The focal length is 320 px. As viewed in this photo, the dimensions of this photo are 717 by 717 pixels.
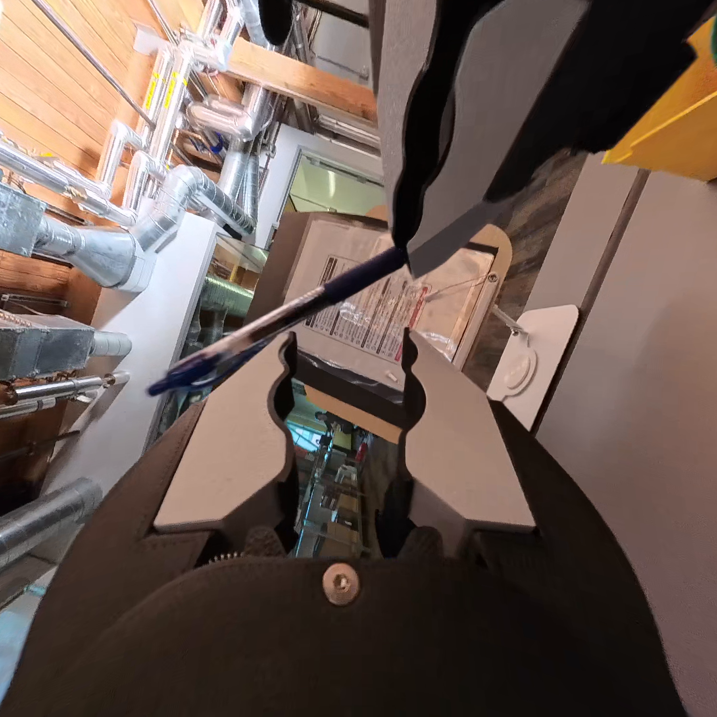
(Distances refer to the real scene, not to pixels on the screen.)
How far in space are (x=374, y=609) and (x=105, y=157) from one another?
10.522 ft

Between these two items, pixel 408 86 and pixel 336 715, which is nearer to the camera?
pixel 336 715

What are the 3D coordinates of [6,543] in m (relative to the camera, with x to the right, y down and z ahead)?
(-2.320, 1.222, 2.040)

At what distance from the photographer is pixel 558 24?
0.066 m

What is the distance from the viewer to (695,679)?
0.212m

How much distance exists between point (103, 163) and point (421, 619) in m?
3.207

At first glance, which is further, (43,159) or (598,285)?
(43,159)

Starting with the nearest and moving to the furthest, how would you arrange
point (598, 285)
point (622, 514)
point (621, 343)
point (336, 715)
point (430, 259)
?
1. point (336, 715)
2. point (430, 259)
3. point (622, 514)
4. point (621, 343)
5. point (598, 285)

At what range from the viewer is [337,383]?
0.510 meters

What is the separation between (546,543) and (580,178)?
733 millimetres

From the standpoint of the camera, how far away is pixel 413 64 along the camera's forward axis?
0.320 ft

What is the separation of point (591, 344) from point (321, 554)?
12.087 ft

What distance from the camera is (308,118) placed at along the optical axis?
3.966 meters

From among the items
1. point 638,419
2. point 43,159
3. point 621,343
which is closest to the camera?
point 638,419

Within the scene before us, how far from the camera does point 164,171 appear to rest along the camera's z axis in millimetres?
2465

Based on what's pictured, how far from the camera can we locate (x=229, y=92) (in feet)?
10.027

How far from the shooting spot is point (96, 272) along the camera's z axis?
2.242 metres

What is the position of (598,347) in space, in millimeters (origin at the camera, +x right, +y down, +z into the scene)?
(294, -12, 399)

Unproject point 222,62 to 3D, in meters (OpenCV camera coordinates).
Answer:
(-1.002, -2.174, 2.359)

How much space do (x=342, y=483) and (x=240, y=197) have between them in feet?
13.247

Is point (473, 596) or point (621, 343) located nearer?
point (473, 596)

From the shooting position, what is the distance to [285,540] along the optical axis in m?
0.914

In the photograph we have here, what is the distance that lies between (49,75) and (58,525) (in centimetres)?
317.3
